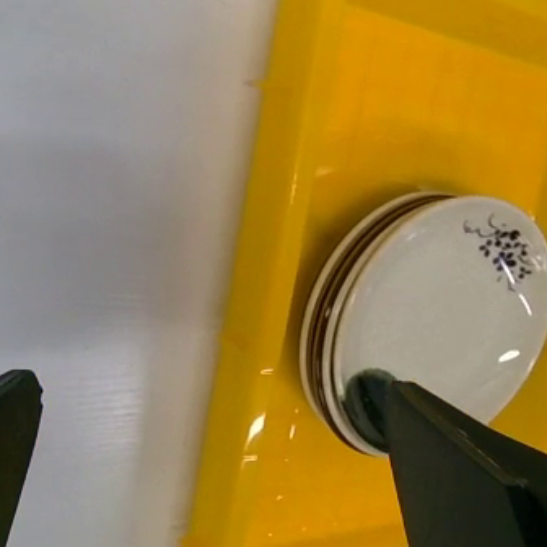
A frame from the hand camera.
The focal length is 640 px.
If this photo were placed immediately to the left of another photo, would the top plate at pixel column 438, row 311 be closer to the join than to this photo's outer edge?
A) yes
B) no
Answer:
A)
If the top plate at pixel column 438, row 311 is the target, which direction of camera turn would correct the aim, left or right?
A) left
B) right
Answer:
B)
If the plastic bin at pixel column 430, row 83 were pushed directly away from the centre of the photo, which way would it move in the image, right or left?
A) right
B) left
Answer:
A)
